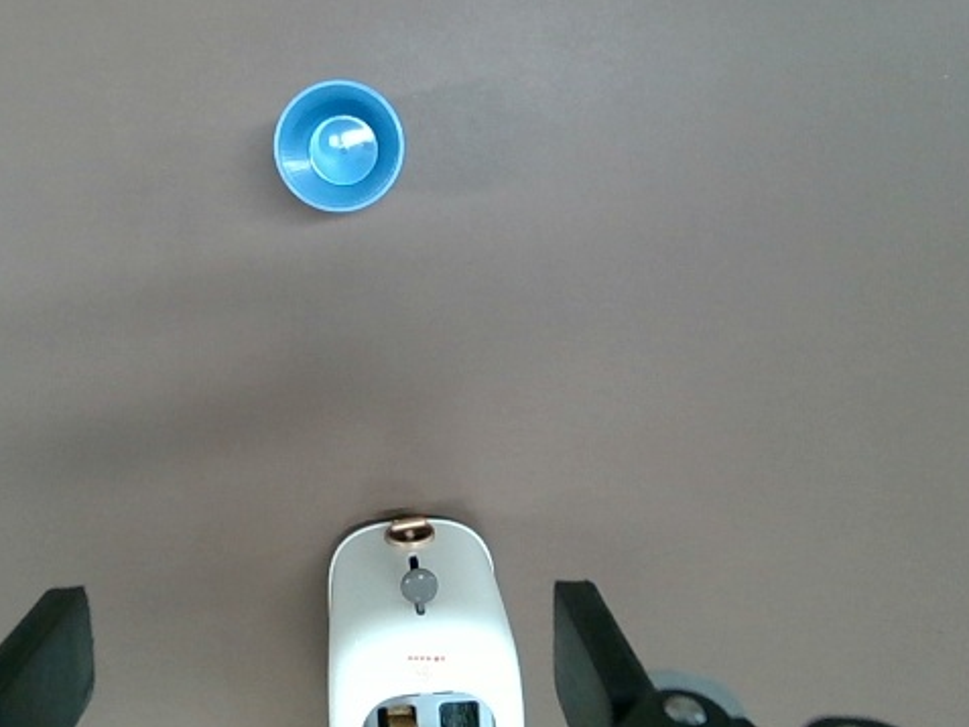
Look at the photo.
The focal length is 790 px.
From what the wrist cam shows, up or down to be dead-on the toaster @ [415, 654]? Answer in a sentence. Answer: Head down to aim at the toaster @ [415, 654].
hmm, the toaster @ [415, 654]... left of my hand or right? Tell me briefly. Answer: Hmm, right.
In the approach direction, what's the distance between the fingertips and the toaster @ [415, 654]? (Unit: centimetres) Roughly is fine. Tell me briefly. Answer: Roughly 33 cm ahead of the tips.
